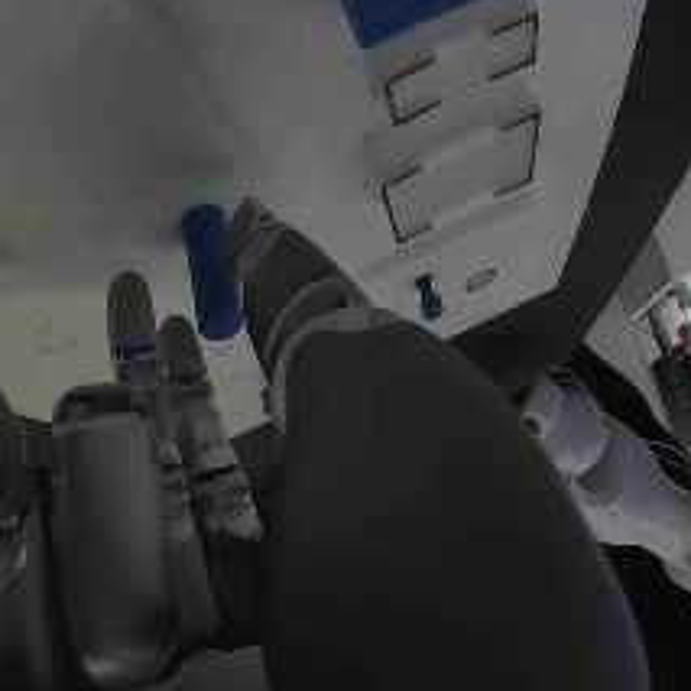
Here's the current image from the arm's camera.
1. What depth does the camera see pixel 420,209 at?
0.178 m.
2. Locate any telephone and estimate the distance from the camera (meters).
I'd need a view that shows the telephone, and this one doesn't.
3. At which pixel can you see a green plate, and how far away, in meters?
I don't see the green plate anywhere in the frame.
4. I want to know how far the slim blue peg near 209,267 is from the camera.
0.136 m.
